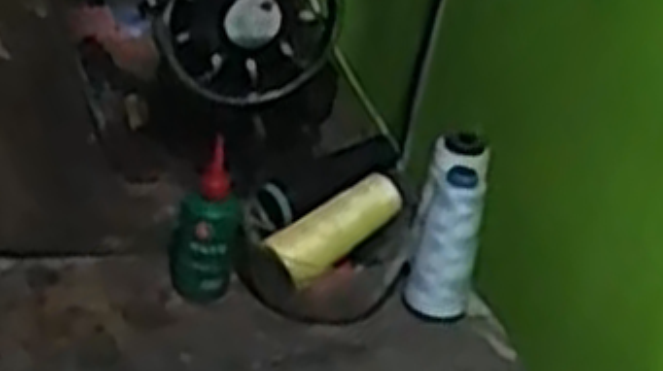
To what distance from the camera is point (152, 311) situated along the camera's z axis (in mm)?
1050

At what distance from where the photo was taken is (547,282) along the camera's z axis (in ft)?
3.70

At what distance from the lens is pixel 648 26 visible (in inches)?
42.02

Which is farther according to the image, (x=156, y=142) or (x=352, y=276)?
(x=156, y=142)

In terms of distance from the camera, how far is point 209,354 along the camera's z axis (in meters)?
1.01

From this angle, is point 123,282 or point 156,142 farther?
point 156,142

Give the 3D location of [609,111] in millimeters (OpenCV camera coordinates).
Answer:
(203, -54, 1096)

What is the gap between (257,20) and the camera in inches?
44.45

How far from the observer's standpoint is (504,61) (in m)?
1.22

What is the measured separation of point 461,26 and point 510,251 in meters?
0.21

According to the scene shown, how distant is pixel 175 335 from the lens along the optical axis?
3.458 ft

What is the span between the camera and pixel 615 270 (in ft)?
3.49

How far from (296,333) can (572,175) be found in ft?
0.81

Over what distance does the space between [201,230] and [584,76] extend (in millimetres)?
322

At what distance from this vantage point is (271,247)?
105.4 centimetres

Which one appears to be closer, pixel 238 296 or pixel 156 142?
pixel 238 296

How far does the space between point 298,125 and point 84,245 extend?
213 millimetres

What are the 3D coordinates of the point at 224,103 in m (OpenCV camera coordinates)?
(-0.083, -0.064, 1.136)

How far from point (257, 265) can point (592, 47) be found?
0.30 m

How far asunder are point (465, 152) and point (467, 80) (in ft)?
0.54

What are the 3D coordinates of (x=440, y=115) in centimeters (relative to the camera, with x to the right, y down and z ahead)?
(9.3, -6.0, 127.8)
